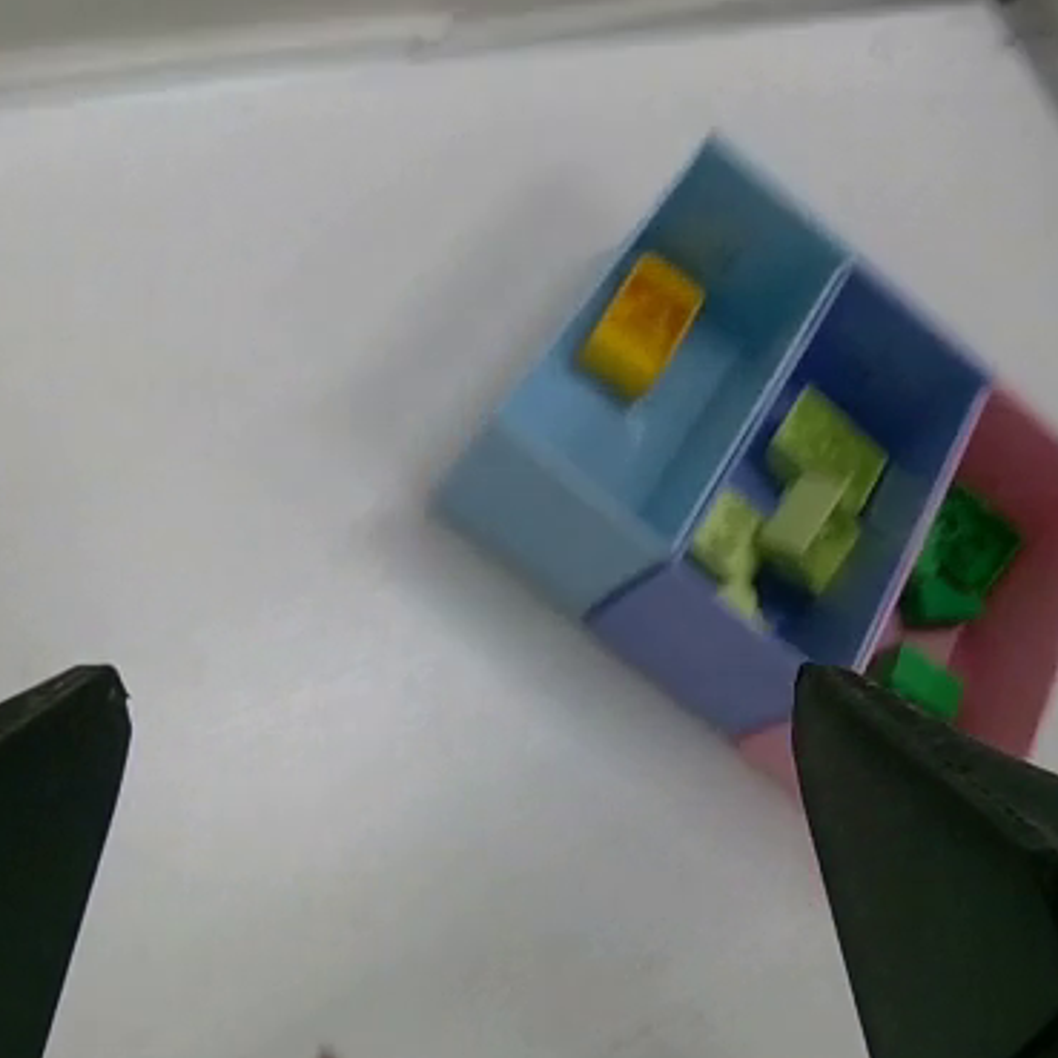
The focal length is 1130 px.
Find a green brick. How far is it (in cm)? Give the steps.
Position in the image: (815, 442)
Opposite edges: (781, 425), (879, 474)
Size in the image = sqrt((879 - 781)^2 + (474 - 425)^2) = 110 px
Actual size: about 4.7 cm
Depth = focal length * actual size / size in the image = 1130 * 4.7 / 110 = 48.3 cm
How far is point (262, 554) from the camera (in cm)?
39.0
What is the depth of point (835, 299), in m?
0.451
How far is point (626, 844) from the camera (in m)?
0.403
